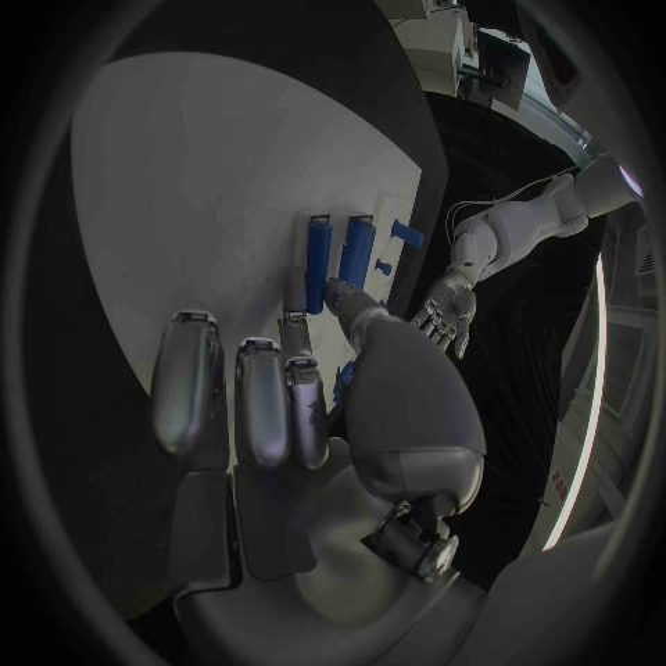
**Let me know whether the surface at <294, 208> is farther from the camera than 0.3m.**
No

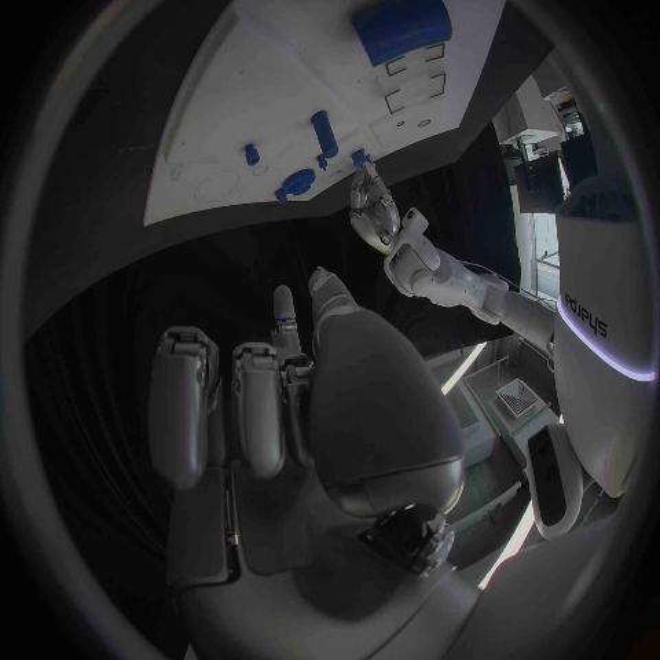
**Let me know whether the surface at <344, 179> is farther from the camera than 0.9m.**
No

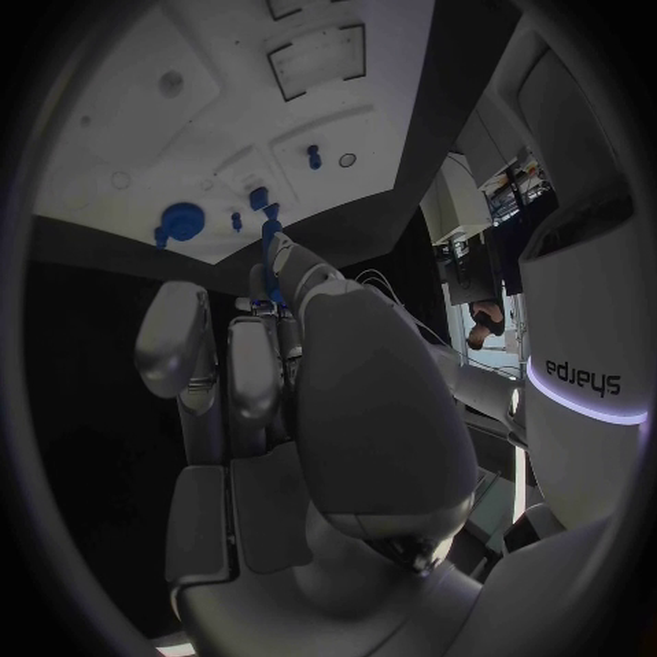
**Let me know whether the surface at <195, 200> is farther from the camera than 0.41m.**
No

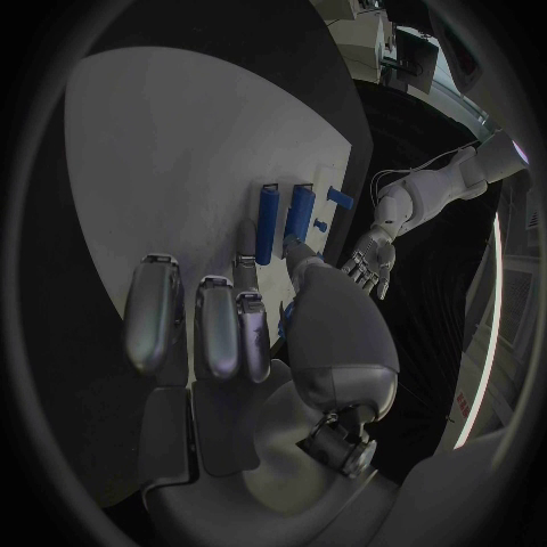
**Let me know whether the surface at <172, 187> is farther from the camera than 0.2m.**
No

